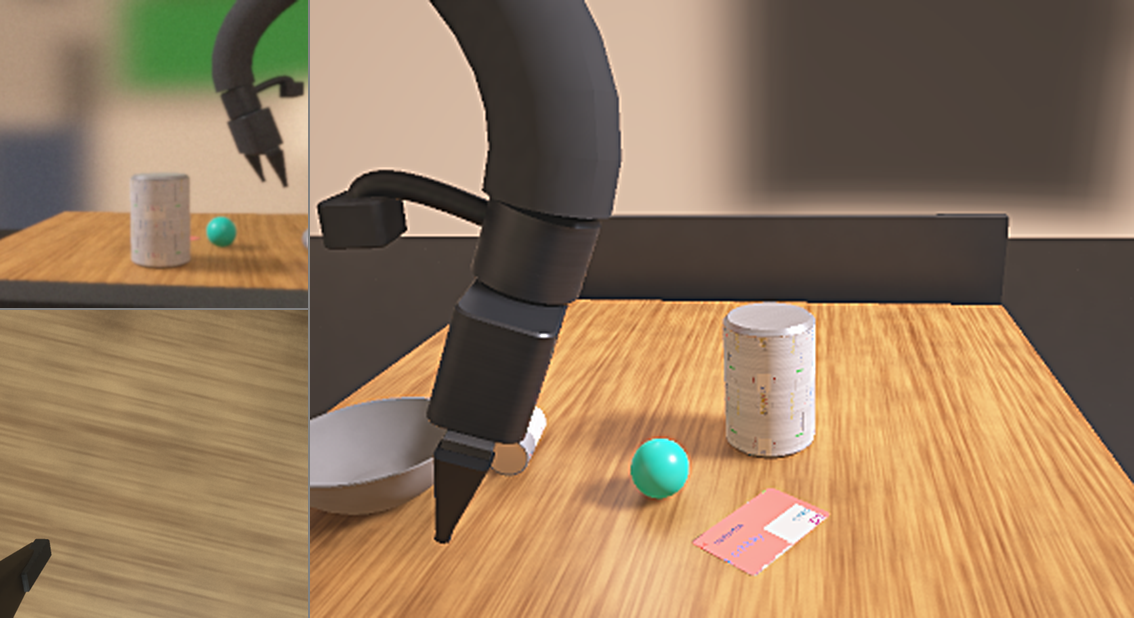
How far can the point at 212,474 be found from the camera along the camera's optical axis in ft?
0.71

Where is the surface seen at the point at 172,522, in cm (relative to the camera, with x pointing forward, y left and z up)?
(21.8, -1.1, -3.5)

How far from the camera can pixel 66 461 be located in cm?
22.4

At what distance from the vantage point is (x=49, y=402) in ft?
0.74

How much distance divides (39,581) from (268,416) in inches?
6.59

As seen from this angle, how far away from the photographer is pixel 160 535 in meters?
0.22

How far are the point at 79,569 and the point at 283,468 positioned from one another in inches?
5.34

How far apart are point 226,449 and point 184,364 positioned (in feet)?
0.18

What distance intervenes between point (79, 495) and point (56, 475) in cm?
1.8

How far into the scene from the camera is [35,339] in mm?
226

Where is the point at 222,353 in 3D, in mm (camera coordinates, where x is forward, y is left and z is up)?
(217, -41, 66)

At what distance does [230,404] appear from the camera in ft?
0.71

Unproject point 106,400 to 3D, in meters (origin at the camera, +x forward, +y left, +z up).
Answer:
(0.222, 0.028, 0.038)

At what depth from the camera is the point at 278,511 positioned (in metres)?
0.21

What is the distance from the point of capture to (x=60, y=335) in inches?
8.87

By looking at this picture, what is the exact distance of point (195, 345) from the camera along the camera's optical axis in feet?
0.72

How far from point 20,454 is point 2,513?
37 mm
